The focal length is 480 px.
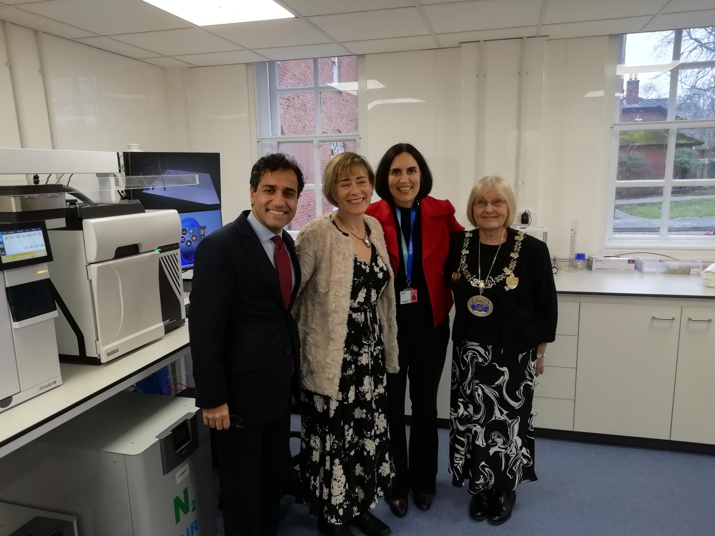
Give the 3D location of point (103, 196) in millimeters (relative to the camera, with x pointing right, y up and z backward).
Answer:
(-1061, 298, -2010)

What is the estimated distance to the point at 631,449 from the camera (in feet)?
9.17

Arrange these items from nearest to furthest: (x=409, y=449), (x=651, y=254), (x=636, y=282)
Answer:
(x=409, y=449) < (x=636, y=282) < (x=651, y=254)

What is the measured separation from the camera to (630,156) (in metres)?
3.56

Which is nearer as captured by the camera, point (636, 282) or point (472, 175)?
point (636, 282)

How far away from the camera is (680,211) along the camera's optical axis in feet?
11.7

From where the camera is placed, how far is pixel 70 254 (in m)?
1.63

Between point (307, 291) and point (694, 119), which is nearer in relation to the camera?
point (307, 291)

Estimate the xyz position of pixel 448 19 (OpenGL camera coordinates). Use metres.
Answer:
(0.54, 1.47, -2.85)

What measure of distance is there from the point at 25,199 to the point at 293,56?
2689 mm

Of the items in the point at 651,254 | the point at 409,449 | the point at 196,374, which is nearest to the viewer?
the point at 196,374

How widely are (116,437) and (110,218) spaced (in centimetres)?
78

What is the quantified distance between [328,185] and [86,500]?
1.43m

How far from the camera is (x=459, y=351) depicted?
2139 millimetres

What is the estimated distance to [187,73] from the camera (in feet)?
13.5

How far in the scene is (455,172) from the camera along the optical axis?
367cm

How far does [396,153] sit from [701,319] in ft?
6.43

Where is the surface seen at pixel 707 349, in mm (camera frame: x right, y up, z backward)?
(1914, -444, -2625)

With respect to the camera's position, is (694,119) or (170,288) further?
(694,119)

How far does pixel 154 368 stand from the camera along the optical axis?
69.8 inches

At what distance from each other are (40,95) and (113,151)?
24.8 inches

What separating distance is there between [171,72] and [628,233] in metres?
3.96

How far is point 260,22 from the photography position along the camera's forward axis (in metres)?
2.87
